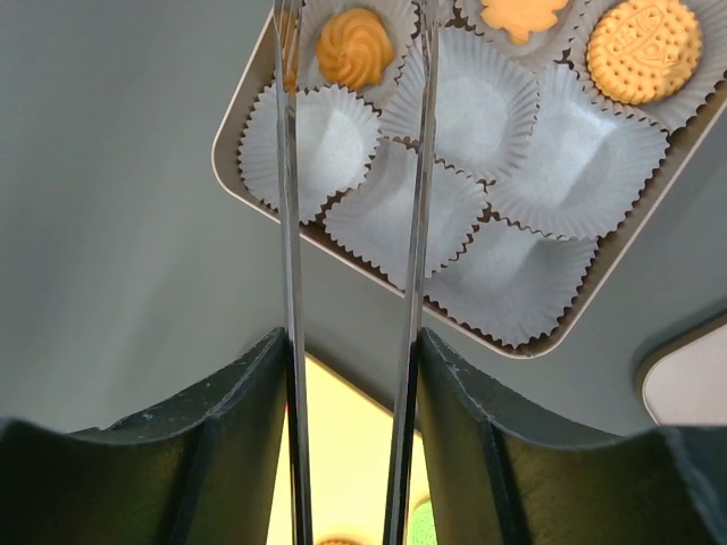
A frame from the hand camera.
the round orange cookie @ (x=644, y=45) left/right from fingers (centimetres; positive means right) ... 13.2
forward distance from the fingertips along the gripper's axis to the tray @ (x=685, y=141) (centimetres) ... 8.9
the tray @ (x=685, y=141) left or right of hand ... right
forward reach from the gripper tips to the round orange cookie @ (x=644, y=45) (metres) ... 0.128
